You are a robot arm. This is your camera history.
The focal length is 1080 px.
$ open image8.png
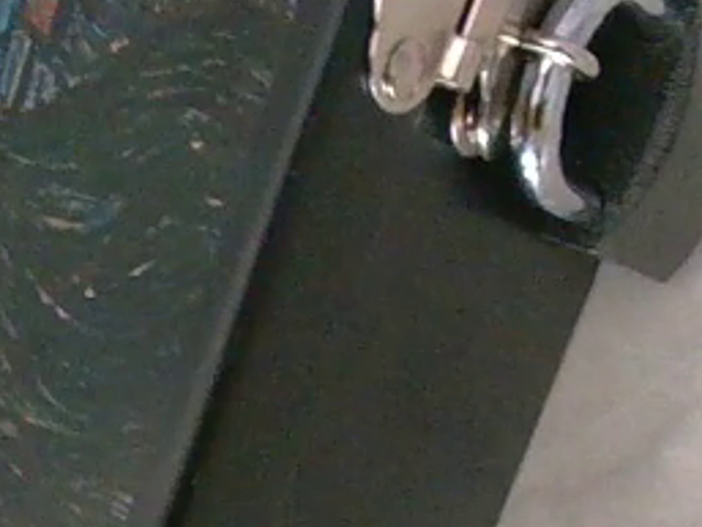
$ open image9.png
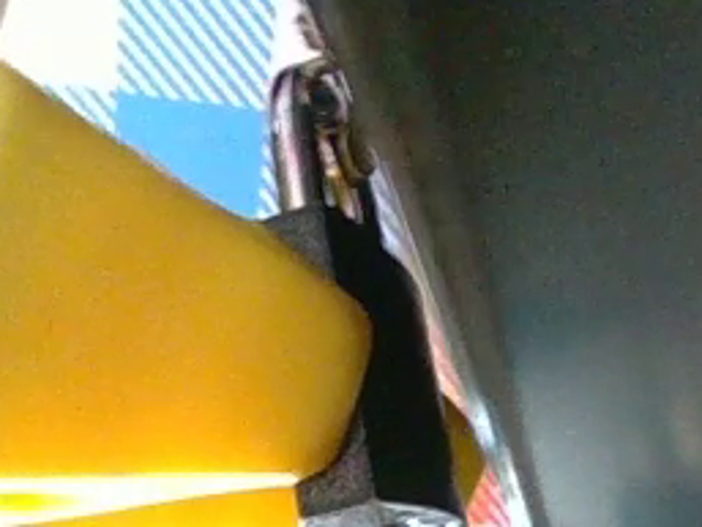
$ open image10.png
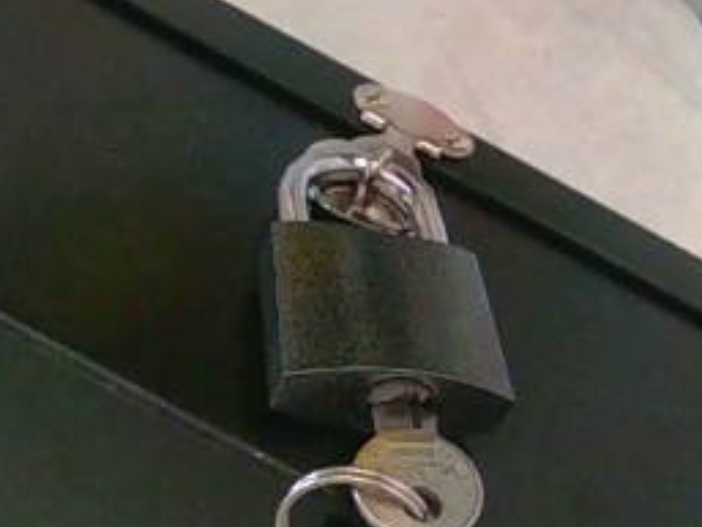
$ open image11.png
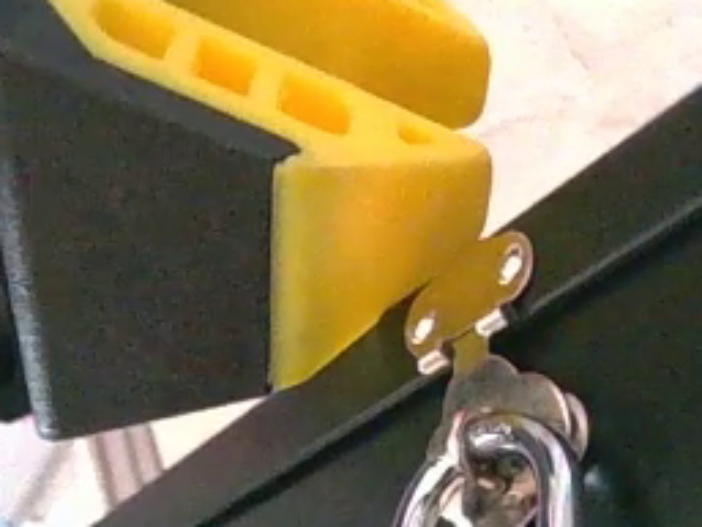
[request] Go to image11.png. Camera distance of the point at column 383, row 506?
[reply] Approximately 14cm.
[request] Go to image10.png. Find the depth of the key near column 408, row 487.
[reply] That's 13cm.
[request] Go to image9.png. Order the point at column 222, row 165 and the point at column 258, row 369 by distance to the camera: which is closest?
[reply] the point at column 258, row 369
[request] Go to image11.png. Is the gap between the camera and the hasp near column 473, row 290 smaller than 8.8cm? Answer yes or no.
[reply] No.
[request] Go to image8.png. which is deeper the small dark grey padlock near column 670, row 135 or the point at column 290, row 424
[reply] It would be the small dark grey padlock near column 670, row 135.
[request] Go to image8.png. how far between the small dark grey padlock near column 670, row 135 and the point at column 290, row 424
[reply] It comes to 5cm.
